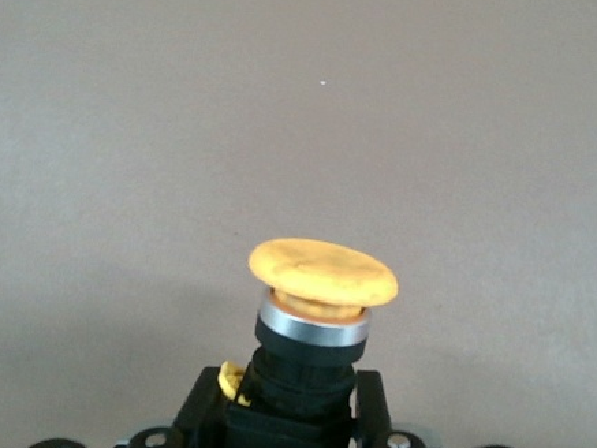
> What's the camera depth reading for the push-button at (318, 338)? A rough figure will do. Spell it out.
Twelve centimetres.
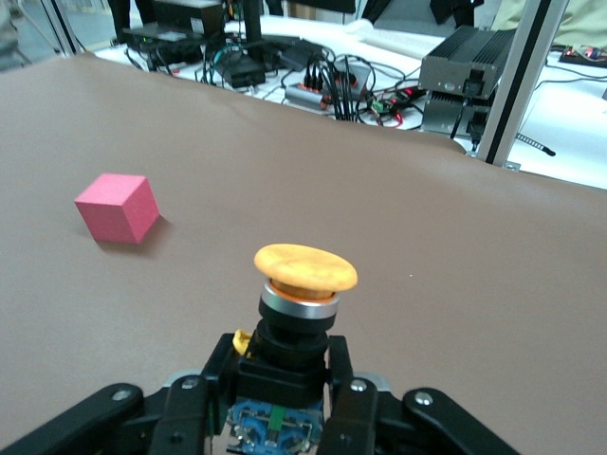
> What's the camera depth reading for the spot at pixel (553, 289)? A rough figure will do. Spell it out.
Thirty-seven centimetres.
